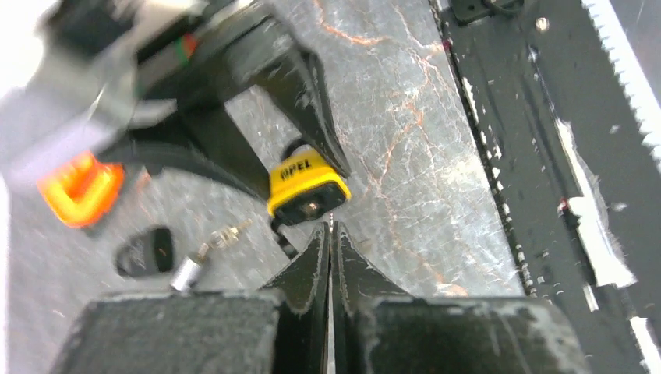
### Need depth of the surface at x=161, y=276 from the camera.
approximately 16.1in

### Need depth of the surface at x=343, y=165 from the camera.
approximately 8.1in

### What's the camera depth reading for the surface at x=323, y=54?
approximately 14.9in

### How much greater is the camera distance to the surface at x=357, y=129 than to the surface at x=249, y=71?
approximately 9.1in

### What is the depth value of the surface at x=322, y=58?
approximately 14.9in

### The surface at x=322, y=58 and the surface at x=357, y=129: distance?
approximately 3.8in

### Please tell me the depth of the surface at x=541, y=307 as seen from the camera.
approximately 1.3in

